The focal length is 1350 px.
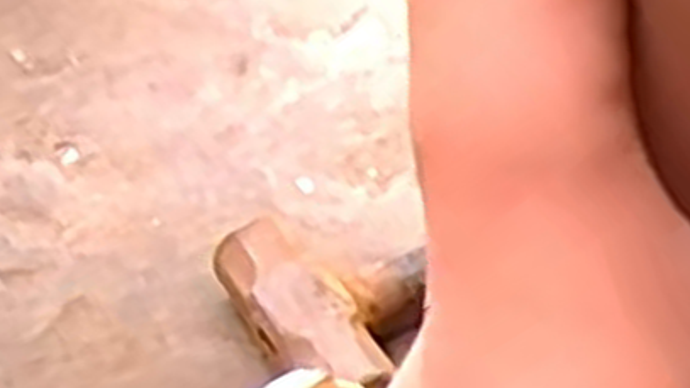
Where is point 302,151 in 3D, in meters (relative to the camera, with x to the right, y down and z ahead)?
(-0.020, -0.020, 0.647)

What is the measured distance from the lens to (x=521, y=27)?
0.289 metres

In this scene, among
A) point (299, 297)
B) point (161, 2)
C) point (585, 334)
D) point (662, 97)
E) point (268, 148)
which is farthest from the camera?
point (161, 2)

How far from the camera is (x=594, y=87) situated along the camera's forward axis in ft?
0.931

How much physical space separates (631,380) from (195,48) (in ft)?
1.594

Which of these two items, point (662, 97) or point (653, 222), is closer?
point (653, 222)

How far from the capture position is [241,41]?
2.372ft

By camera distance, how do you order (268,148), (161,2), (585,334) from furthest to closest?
1. (161,2)
2. (268,148)
3. (585,334)

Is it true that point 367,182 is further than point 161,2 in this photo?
No

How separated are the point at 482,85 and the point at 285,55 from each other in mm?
424

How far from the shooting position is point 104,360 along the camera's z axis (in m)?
0.562

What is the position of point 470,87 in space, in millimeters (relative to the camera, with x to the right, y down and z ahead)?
(27, -23, 296)

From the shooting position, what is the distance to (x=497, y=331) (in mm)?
283

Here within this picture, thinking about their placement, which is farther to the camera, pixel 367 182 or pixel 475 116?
pixel 367 182

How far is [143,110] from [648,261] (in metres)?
0.440

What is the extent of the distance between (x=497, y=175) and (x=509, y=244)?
0.015 metres

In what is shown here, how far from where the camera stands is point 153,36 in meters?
0.734

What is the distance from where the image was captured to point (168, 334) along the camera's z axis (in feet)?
1.874

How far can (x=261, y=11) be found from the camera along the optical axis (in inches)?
29.17

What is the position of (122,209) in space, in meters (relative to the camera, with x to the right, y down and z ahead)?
(-0.105, 0.007, 0.630)

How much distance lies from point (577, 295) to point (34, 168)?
0.434 metres

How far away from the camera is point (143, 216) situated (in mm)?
624

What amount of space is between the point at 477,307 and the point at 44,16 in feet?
1.721
